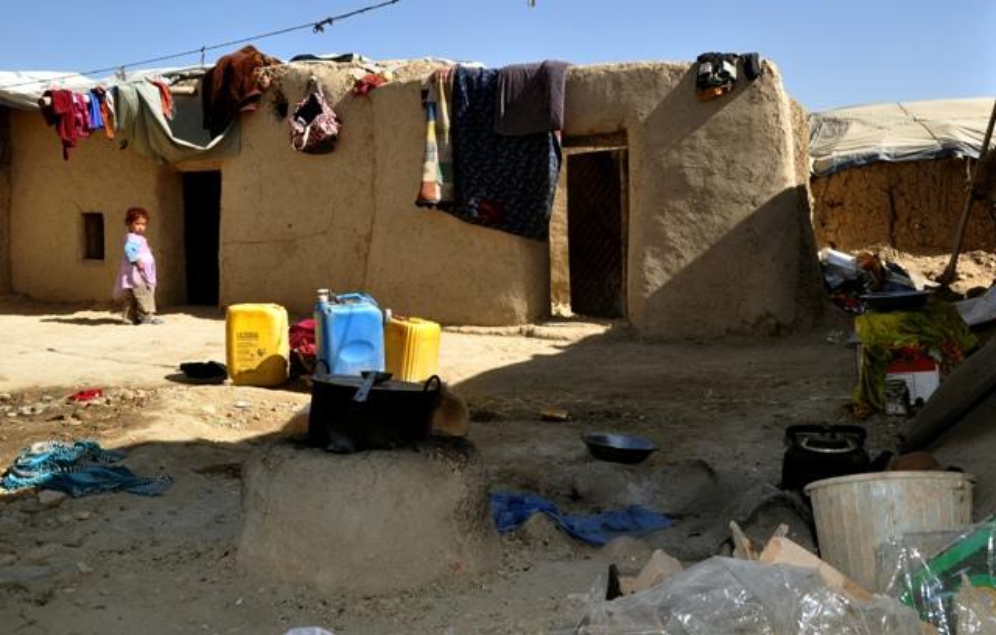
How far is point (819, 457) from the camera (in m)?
3.820
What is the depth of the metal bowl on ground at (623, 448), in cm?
490.6
